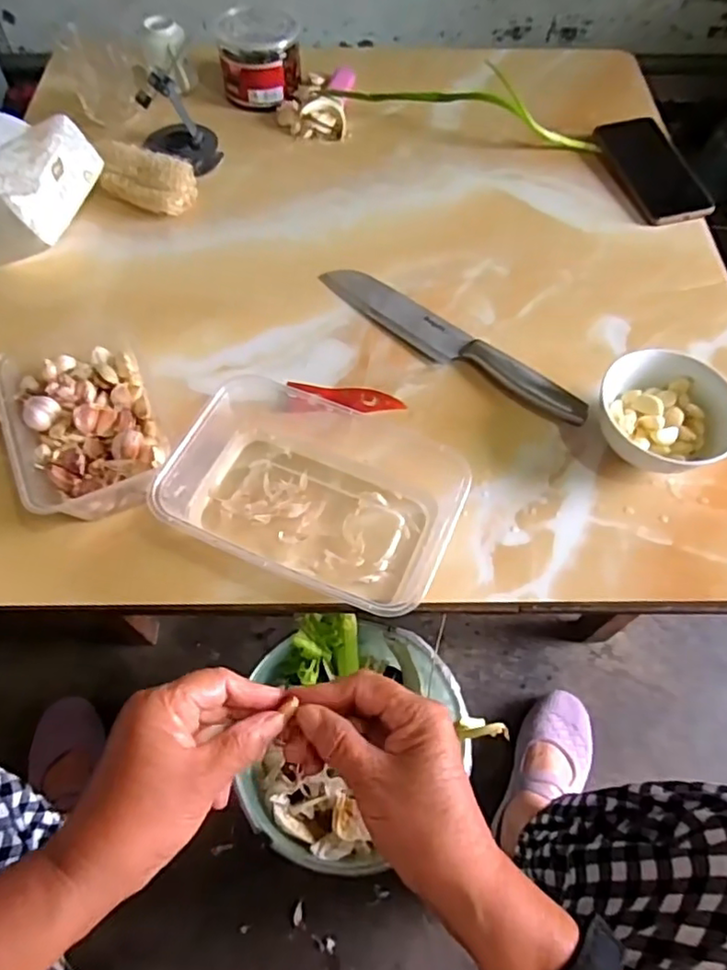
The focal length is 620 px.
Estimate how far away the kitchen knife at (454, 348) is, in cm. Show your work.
Opposite edges: (323, 274), (584, 423)
Real size across the view: about 28.4 cm
Size in pixels = sqrt((584 - 323)^2 + (423 - 274)^2) = 301 px
Distance from the camera = focal length * real size / size in pixels = 620 * 28.4 / 301 = 58.5 cm
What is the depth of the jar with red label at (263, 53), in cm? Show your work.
Opposite edges: (259, 7), (259, 111)
Real size across the view: about 12.6 cm
Size in pixels = 111 - 7 = 104 px
Distance from the camera = focal length * real size / size in pixels = 620 * 12.6 / 104 = 75.1 cm
